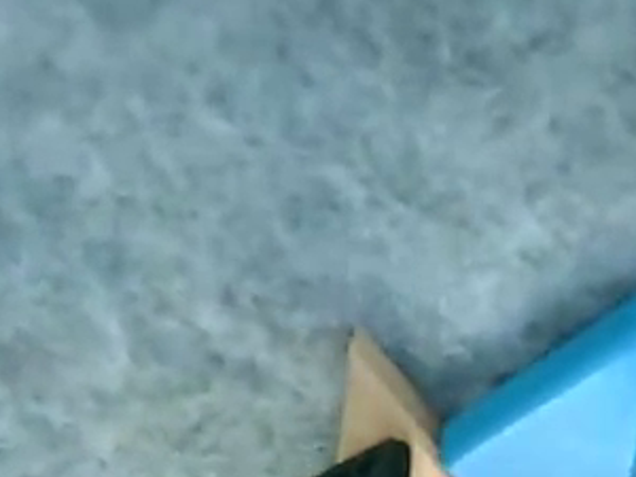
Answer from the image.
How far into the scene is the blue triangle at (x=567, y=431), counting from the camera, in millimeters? Roughly 108 mm.
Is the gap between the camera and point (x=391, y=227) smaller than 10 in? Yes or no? yes
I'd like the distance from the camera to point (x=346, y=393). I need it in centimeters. The camera is 12.1 cm from point (x=346, y=393).
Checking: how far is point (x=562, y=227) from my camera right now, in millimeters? Estimated at 108 mm.
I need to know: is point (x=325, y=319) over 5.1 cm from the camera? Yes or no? yes
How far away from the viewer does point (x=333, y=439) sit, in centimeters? I'd estimate 12.9 cm.
